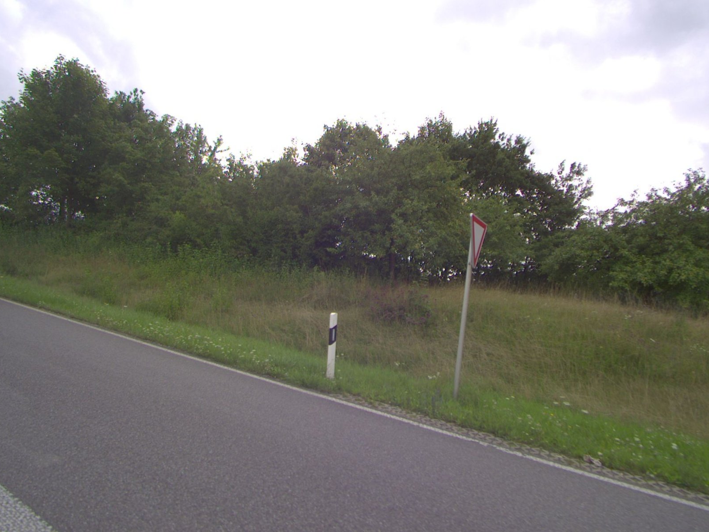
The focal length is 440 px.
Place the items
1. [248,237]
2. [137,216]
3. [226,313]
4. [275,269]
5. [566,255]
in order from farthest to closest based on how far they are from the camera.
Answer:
[137,216] → [566,255] → [248,237] → [275,269] → [226,313]

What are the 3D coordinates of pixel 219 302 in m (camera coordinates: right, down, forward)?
(-4.01, 1.03, 12.91)

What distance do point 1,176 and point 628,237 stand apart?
3368 centimetres

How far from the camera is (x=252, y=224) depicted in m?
19.0

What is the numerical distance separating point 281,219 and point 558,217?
70.9 feet

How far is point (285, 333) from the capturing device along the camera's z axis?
11.0 meters

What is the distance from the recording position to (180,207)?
21.1 metres

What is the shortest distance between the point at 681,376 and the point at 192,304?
505 inches

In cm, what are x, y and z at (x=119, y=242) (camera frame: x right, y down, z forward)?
(-1163, -113, 2160)

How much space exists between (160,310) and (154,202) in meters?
9.67

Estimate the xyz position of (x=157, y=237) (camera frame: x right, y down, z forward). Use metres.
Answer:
(-8.79, -1.22, 19.47)

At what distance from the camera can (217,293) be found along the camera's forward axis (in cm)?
1382

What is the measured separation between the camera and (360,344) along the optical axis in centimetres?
1040

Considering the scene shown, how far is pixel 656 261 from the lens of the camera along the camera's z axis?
1733 centimetres

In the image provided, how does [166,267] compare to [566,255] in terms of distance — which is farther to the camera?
[566,255]

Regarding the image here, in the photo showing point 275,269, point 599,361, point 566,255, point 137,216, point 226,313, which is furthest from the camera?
point 137,216

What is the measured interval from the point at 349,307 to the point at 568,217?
2510 centimetres

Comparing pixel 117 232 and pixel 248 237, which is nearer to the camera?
pixel 248 237

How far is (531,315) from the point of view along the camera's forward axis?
1183 cm

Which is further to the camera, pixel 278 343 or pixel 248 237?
pixel 248 237

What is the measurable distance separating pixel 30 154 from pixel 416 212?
58.7 feet

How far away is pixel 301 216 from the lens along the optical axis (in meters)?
16.2

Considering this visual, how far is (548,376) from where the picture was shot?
898 centimetres
